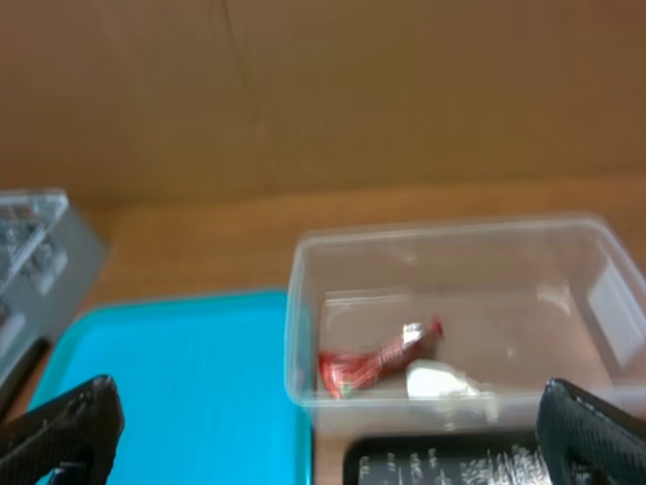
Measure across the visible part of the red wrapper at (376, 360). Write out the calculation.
Real span ≈ 12.1 cm
Edge pixels: (322, 378), (435, 341)
Apparent span = sqrt((435 - 322)^2 + (378 - 341)^2) = 119 px
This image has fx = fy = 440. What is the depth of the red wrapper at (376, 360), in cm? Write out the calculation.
Distance from the camera = focal length * real span / apparent span = 440 * 12.1 / 119 = 44.7 cm
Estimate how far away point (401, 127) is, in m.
0.603
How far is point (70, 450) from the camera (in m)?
0.078
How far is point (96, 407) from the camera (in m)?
0.086
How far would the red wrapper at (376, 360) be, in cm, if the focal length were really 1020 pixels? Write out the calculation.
Distance from the camera = focal length * real span / apparent span = 1020 * 12.1 / 119 = 103.7 cm
